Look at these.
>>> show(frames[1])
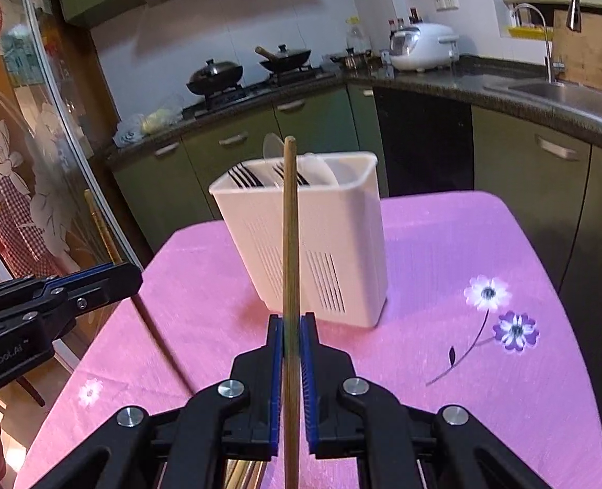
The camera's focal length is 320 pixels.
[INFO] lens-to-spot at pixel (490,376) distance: 22.7 cm
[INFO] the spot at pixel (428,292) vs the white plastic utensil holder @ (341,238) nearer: the white plastic utensil holder @ (341,238)
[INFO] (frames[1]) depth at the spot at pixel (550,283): 28.1 cm
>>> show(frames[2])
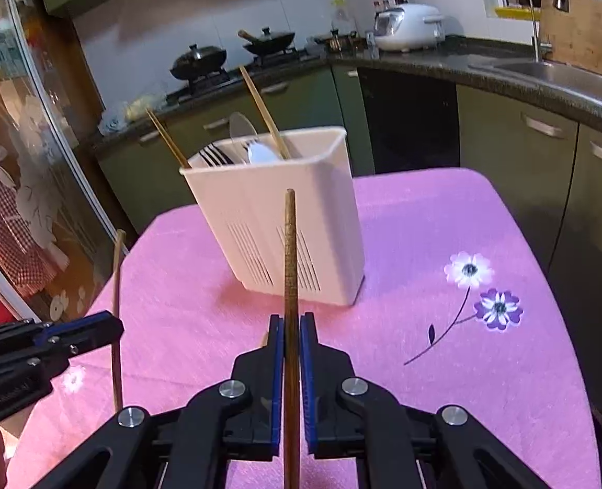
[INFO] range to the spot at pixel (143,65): 159.0 cm
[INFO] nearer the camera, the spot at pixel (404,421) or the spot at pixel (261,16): the spot at pixel (404,421)
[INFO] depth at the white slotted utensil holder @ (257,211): 26.4 cm
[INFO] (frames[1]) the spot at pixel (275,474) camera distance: 20.6 cm
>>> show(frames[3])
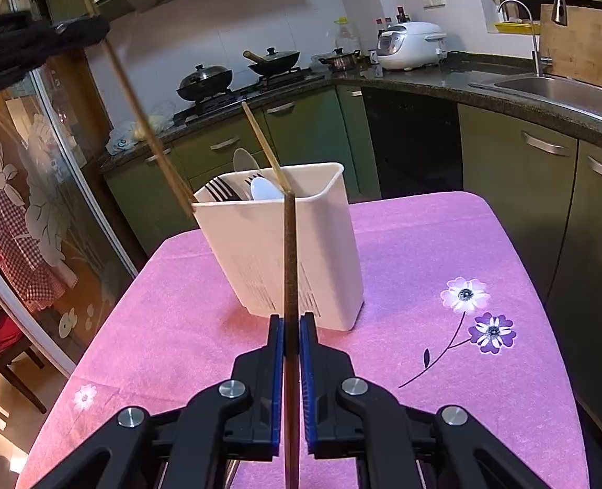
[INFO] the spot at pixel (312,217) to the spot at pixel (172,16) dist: 205.8 cm
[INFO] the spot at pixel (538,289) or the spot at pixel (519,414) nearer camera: the spot at pixel (519,414)
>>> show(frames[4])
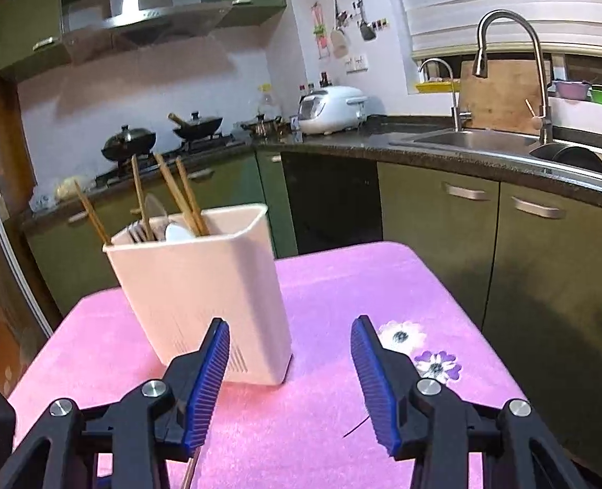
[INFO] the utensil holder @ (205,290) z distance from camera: 23.6 cm
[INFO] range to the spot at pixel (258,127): 183.4 cm
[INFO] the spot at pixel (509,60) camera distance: 87.2 cm
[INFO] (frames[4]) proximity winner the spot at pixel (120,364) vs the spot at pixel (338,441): the spot at pixel (338,441)
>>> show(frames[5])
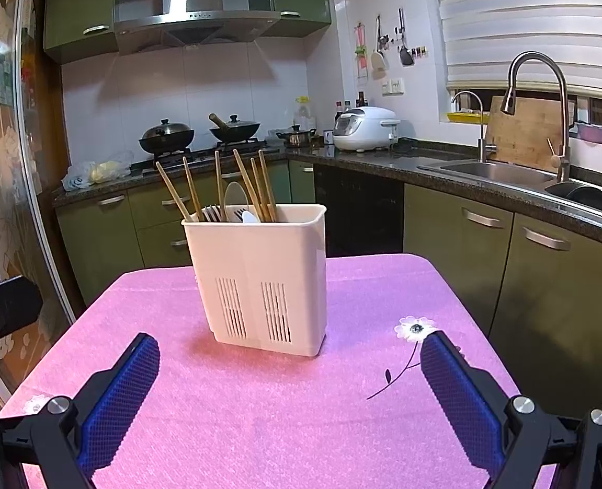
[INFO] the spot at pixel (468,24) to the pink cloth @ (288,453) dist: 169.5 cm
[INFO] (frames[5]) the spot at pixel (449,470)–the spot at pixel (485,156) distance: 121.7 cm
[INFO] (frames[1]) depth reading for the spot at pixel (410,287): 34.1 cm
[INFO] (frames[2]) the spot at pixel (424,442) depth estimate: 6.5 cm
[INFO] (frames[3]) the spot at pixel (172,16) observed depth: 151.1 cm
